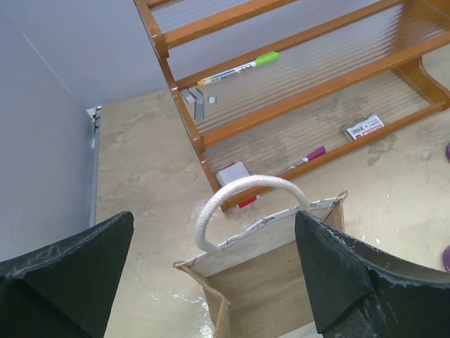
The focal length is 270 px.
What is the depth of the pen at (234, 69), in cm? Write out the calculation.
Actual span ≈ 14.0 cm
Opposite edges: (197, 83), (278, 54)
Span in the image = sqrt((278 - 197)^2 + (83 - 54)^2) = 86 px
Distance from the camera = focal length * actual span / span in the image = 270 * 14.0 / 86 = 44.0 cm
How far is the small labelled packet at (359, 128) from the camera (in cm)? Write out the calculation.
Actual span ≈ 7.4 cm
Opposite edges: (346, 135), (380, 119)
Span in the image = sqrt((380 - 346)^2 + (135 - 119)^2) = 38 px
Distance from the camera = focal length * actual span / span in the image = 270 * 7.4 / 38 = 52.6 cm
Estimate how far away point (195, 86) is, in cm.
44.3
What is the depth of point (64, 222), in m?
0.50
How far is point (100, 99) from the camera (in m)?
0.68
